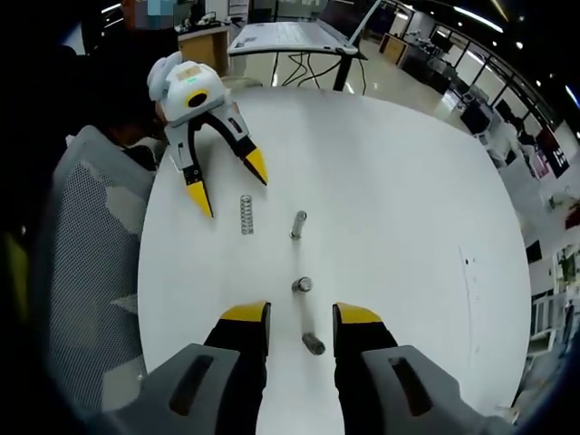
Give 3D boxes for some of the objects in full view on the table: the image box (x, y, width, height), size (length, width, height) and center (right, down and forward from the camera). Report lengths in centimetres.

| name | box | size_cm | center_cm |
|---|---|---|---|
| metal bolt | [302, 333, 23, 22] | [1.6, 1.4, 5.8] | [2.2, 13.4, 17.4] |
| metal bolt | [290, 210, 17, 30] | [1.2, 1.2, 5.8] | [0.9, 1.2, 22.8] |

